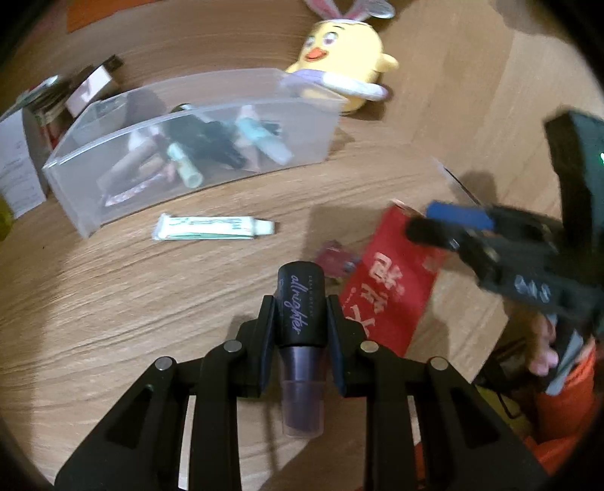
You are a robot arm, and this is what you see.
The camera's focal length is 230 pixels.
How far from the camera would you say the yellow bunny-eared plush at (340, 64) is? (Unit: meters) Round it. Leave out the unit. 0.25
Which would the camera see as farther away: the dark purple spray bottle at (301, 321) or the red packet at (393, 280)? red packet
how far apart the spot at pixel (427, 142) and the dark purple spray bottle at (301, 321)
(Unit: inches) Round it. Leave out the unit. 14
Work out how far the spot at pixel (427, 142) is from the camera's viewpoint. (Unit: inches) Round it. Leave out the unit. 12
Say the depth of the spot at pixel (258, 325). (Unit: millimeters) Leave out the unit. 89
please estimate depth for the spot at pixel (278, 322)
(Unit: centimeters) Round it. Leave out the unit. 10
